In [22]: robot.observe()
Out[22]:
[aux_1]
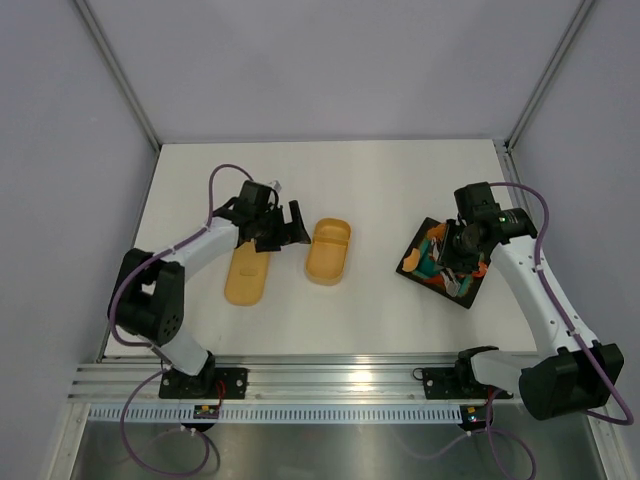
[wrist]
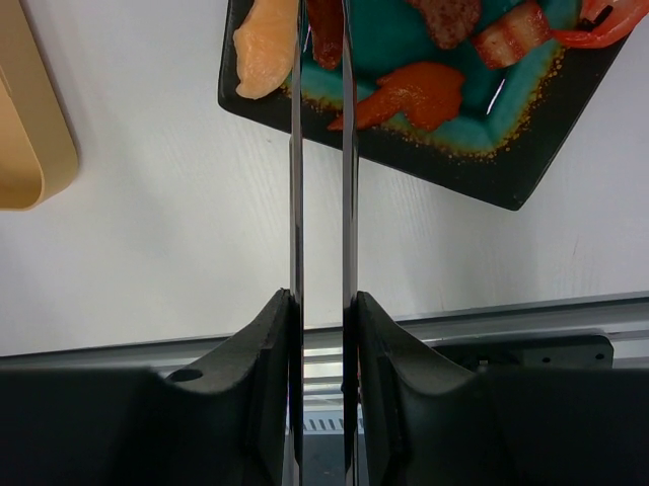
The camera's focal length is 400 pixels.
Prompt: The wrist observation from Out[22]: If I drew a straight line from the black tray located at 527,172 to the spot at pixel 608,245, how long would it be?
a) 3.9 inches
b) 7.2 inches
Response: a) 3.9 inches

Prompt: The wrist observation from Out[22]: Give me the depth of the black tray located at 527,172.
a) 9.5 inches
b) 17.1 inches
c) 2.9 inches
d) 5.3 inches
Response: a) 9.5 inches

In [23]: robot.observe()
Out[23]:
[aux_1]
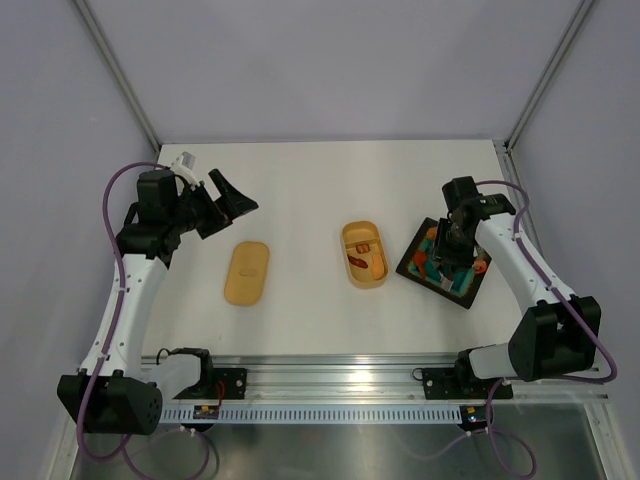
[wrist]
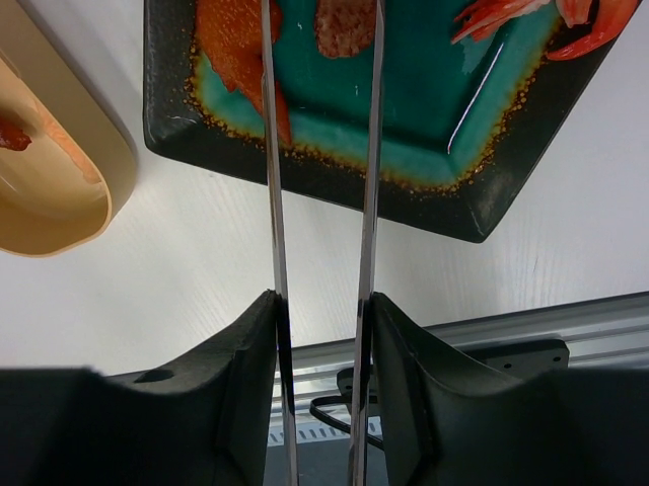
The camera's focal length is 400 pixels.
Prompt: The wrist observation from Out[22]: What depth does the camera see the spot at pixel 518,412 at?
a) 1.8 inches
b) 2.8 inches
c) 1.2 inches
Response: c) 1.2 inches

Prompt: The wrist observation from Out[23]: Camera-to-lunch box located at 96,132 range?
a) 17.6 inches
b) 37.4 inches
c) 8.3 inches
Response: c) 8.3 inches

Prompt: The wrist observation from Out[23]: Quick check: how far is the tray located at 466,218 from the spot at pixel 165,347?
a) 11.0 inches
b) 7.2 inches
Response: a) 11.0 inches

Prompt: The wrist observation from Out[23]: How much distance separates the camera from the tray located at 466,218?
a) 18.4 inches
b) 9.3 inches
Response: b) 9.3 inches

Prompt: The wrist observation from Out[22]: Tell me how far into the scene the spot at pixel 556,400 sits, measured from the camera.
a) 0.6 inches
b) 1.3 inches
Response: b) 1.3 inches

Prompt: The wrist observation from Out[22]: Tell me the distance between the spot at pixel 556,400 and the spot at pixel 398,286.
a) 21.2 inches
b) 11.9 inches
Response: b) 11.9 inches

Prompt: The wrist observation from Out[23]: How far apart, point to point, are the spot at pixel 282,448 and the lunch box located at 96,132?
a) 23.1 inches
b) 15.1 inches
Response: b) 15.1 inches

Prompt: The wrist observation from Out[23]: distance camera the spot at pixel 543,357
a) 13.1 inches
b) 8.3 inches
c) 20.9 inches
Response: a) 13.1 inches

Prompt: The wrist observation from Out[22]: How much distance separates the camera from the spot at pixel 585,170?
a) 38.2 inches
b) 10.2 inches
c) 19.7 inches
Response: b) 10.2 inches

